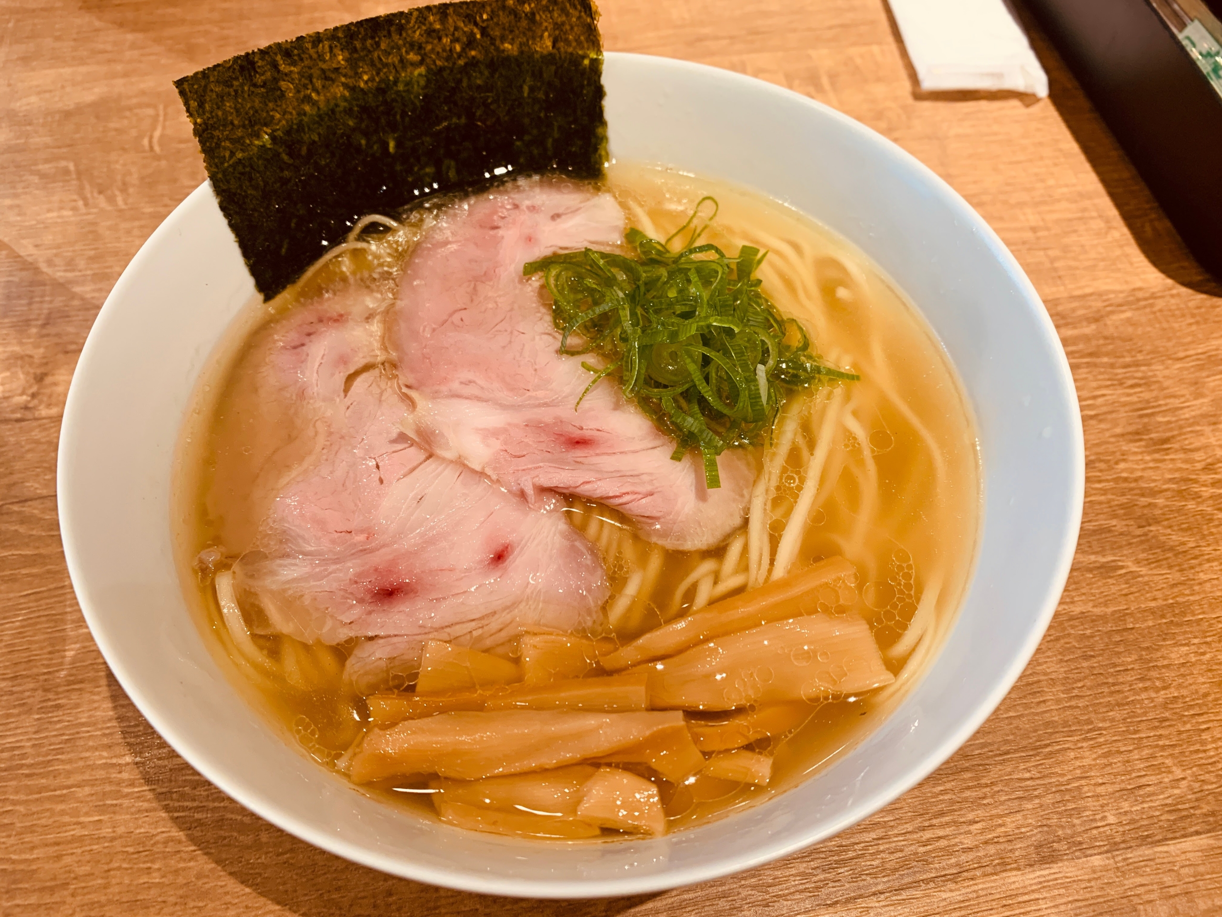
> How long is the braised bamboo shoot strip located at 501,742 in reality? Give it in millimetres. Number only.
62
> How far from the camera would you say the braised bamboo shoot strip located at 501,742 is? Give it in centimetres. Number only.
17.0
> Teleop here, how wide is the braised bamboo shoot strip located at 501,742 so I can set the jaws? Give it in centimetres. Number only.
1.1
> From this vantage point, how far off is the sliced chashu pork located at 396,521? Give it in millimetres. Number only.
207
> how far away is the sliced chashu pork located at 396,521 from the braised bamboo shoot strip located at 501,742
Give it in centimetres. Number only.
6.0
